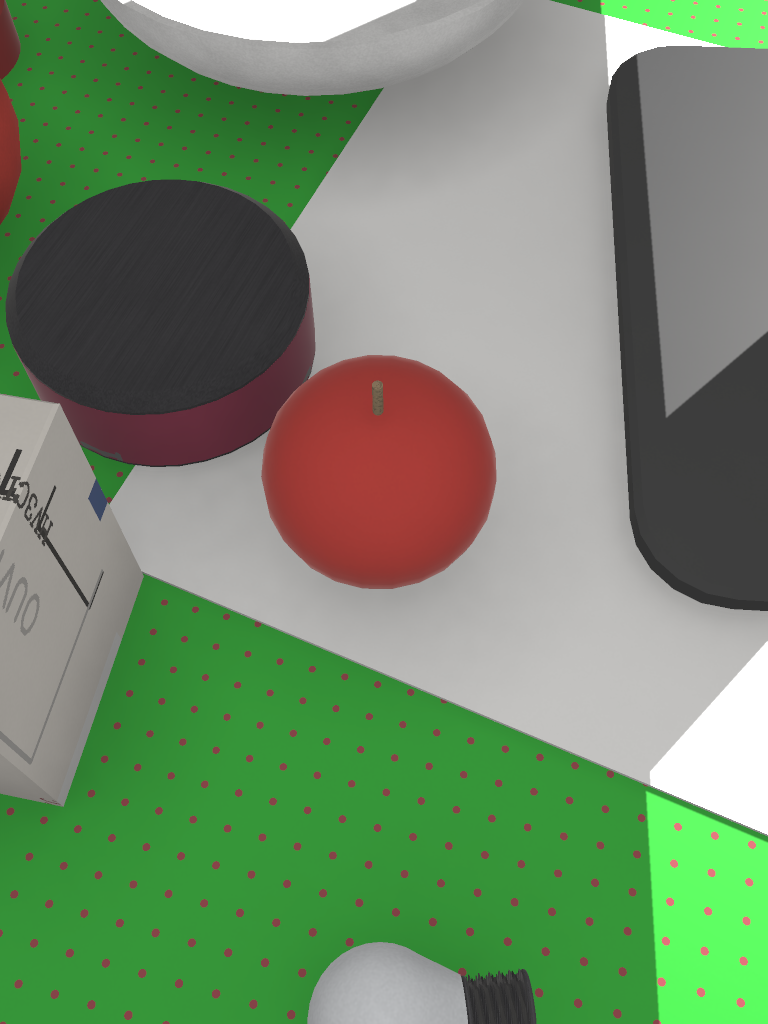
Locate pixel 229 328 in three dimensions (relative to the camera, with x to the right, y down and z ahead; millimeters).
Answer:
(-42, -49, 276)

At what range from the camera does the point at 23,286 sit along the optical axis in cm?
28.4

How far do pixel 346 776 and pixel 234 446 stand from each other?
9.8cm

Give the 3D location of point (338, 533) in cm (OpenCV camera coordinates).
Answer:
(-1.1, 0.5, 23.9)

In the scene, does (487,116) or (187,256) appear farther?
(487,116)

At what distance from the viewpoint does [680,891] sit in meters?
0.24

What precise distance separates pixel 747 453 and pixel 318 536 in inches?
4.98

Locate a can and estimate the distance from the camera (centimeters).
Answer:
(164, 320), 27.8 centimeters

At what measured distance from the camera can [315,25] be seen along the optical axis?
38.6 cm

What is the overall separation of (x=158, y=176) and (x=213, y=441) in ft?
0.40

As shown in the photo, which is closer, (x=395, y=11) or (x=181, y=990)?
(x=181, y=990)

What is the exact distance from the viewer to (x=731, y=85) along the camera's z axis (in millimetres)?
359

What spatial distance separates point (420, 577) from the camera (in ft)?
0.83

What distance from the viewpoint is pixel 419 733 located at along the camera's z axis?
0.26 meters

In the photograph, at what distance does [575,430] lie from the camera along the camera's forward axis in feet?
0.99

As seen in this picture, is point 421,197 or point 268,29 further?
point 268,29

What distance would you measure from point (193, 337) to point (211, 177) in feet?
0.35

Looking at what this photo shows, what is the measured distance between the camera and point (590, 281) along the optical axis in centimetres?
32.9
